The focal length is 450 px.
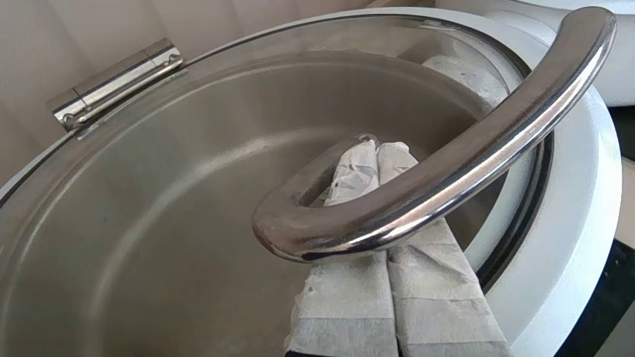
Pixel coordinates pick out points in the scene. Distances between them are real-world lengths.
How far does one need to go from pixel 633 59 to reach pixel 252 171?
1.086ft

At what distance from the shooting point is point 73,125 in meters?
0.35

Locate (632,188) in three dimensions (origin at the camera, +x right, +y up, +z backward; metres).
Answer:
(0.261, -0.008, -0.364)

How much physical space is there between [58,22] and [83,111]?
0.09 m

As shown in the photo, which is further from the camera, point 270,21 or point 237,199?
point 270,21

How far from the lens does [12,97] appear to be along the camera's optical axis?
1.282ft

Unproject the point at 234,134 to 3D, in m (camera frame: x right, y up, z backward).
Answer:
(-0.070, 0.037, -0.390)

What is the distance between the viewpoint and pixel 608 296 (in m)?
0.31

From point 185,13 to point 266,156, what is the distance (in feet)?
0.57

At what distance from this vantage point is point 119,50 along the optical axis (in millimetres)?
426

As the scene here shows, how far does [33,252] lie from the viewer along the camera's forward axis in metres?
0.29

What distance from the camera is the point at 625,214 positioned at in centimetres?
34.9

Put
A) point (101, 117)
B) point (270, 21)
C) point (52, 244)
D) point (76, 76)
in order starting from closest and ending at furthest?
point (52, 244) → point (101, 117) → point (76, 76) → point (270, 21)

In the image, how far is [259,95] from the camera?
0.38 meters

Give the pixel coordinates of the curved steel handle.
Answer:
[462,151]

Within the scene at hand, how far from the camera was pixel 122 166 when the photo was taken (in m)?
0.35

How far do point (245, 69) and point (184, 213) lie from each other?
0.419ft
